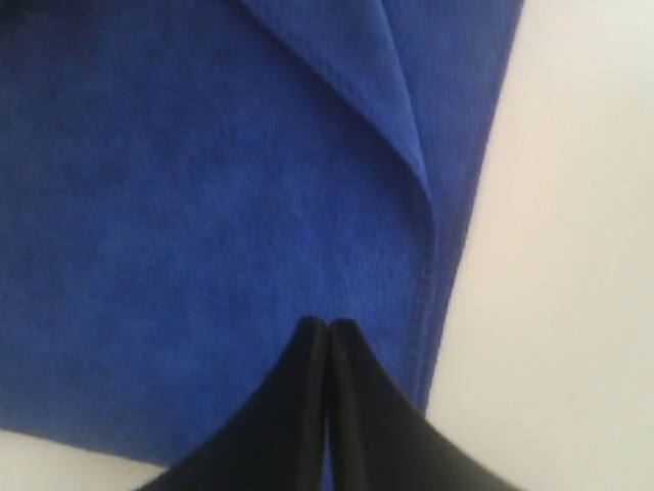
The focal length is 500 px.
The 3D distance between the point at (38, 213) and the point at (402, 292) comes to 14 centimetres.
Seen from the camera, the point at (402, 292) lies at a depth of 19 centimetres.
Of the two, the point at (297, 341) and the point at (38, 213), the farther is the point at (38, 213).
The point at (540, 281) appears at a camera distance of 19 centimetres.
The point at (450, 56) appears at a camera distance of 18 centimetres.
